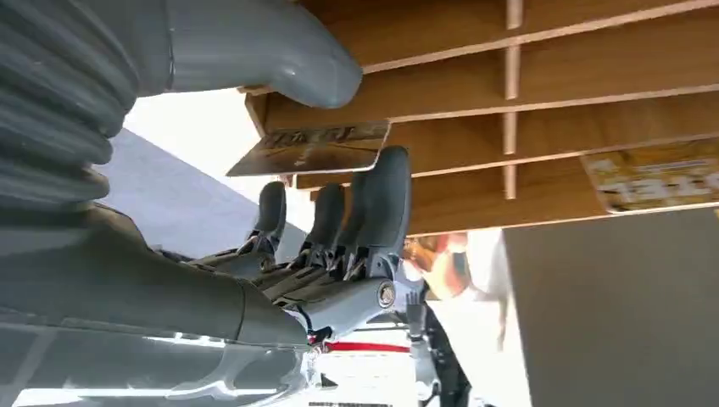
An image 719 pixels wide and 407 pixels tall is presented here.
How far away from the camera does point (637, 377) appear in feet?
0.739

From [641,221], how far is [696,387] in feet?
0.382

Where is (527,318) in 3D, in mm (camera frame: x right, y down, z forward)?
(123, 82, 268)

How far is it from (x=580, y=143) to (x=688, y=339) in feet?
0.572

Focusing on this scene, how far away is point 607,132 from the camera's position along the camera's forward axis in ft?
0.498

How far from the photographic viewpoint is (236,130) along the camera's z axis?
0.326 m

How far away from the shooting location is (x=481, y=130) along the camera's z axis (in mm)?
169

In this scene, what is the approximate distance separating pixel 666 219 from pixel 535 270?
0.103 meters

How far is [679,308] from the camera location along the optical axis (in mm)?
239

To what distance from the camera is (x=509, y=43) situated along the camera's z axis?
124 mm

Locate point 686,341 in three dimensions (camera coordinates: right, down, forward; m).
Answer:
(0.204, 0.085, 0.227)

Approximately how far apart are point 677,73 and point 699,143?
0.030m

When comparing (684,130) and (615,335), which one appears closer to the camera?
(684,130)

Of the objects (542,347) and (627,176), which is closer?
(627,176)

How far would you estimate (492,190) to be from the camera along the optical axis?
18.6cm

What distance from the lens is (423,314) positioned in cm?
196.0

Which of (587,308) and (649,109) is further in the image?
(587,308)
